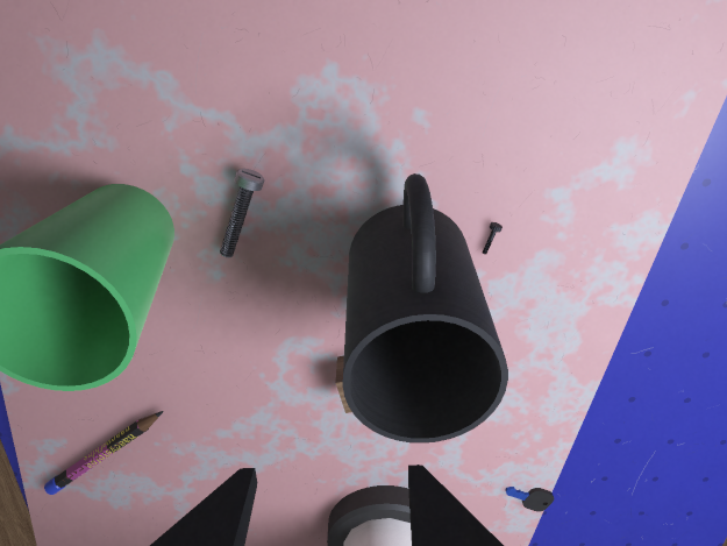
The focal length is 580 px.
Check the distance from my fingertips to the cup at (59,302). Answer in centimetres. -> 24.9
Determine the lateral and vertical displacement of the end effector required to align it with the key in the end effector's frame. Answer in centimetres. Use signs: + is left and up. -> -12.9, -28.7
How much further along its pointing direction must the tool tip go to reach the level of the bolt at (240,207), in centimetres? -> 22.1
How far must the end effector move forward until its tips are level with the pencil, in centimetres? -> 22.5
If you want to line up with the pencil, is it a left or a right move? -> left
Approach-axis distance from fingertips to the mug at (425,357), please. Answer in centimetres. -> 18.2
